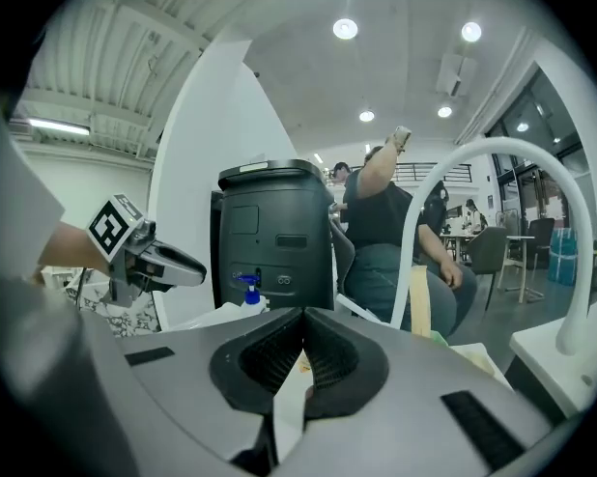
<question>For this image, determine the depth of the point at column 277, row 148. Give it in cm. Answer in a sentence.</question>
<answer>In this image, the depth of the point at column 277, row 148 is roughly 261.6 centimeters.</answer>
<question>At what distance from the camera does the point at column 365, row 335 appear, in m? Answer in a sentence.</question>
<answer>From where the picture was taken, the point at column 365, row 335 is about 0.061 meters away.</answer>
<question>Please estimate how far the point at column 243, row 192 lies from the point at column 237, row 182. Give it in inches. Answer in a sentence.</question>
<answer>Measured point to point, the point at column 243, row 192 and the point at column 237, row 182 are 2.6 inches apart.</answer>
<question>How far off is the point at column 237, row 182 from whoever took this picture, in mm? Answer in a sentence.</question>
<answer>The point at column 237, row 182 sits 636 millimeters from the camera.</answer>
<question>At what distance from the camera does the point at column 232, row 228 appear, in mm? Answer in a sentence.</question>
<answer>From the lens, the point at column 232, row 228 is about 656 millimeters away.</answer>
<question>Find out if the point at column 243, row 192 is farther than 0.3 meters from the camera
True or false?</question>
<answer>True</answer>
